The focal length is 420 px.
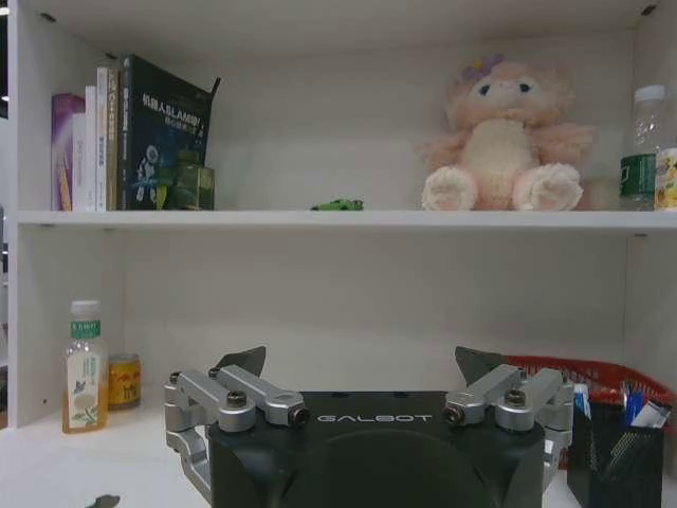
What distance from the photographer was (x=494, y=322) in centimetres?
73.5

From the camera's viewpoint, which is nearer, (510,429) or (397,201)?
(510,429)

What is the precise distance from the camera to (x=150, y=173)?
70.9 cm

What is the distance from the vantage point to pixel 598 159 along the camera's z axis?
692 mm

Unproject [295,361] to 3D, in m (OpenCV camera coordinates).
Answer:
(-0.086, 0.198, 0.810)

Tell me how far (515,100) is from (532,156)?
0.088 metres

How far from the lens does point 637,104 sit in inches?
22.62

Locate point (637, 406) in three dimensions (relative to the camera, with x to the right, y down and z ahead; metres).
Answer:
(0.354, 0.175, 0.491)

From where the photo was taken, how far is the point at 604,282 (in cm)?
69.8

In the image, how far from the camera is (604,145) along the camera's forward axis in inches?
27.19

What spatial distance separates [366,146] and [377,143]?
0.80 inches

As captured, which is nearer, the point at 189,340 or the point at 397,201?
the point at 397,201

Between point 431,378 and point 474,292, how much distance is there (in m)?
0.175

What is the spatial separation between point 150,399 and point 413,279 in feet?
1.799

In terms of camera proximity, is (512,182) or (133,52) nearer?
(512,182)

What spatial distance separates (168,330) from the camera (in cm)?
86.6

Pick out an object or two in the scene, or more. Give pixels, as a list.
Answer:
- tiny green toy car (335,204)

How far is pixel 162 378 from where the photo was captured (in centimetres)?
86.7
